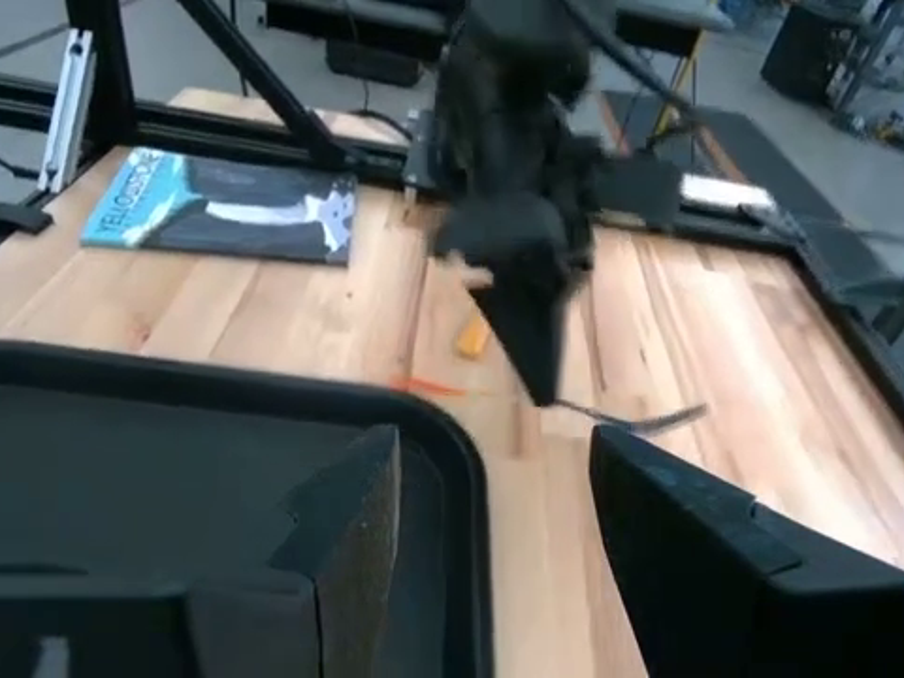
The horizontal and vertical correction to target the tray at 80,481 is 208 millimetres left and 129 millimetres down.
The tray at 80,481 lies ahead of the gripper tips, along the gripper axis, by 184 millimetres.
